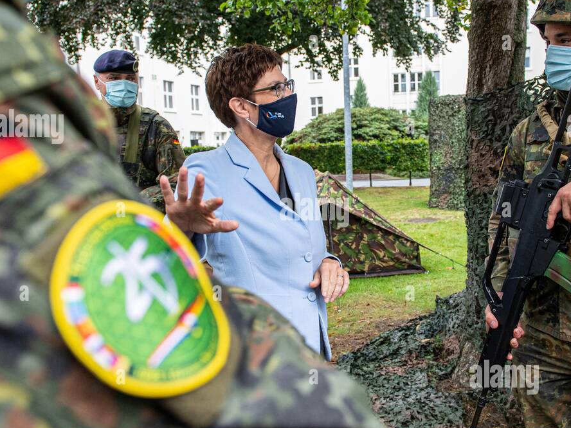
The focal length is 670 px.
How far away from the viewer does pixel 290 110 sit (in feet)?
9.19

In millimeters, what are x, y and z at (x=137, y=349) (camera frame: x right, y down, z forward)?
(-155, 143, 704)

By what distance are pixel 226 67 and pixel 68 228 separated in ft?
7.36

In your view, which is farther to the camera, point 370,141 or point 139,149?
point 370,141

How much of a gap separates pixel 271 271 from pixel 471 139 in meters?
2.56

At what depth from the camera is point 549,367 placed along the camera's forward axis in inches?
106

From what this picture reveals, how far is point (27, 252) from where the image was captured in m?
0.69

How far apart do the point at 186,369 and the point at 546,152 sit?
7.92ft

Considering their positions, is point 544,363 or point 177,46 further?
point 177,46

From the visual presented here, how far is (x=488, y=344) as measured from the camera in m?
2.84

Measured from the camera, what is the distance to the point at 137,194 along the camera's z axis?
0.82 m

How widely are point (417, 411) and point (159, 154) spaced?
2.43m

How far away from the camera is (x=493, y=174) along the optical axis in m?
4.48

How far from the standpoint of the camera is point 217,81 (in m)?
2.88

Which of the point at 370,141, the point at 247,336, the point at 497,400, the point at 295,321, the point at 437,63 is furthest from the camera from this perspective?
the point at 437,63

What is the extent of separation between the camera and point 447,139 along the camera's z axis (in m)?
15.3

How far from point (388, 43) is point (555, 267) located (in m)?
18.6

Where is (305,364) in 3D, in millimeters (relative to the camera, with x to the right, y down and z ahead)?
(25, 188, 829)

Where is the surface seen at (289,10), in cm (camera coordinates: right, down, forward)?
(5, -242, 809)

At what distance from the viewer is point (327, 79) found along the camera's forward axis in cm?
4826

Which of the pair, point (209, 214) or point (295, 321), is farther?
point (295, 321)

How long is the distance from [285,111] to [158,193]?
205 cm

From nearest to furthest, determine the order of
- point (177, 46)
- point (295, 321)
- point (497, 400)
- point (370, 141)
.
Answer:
point (295, 321) → point (497, 400) → point (177, 46) → point (370, 141)
